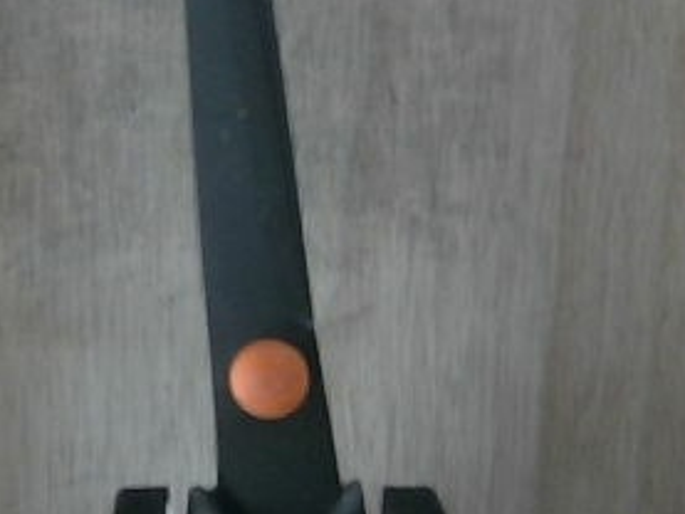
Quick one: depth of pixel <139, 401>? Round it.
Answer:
about 24 centimeters
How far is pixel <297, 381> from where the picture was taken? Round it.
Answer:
about 14 centimeters
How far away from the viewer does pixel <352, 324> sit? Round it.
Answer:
about 25 centimeters
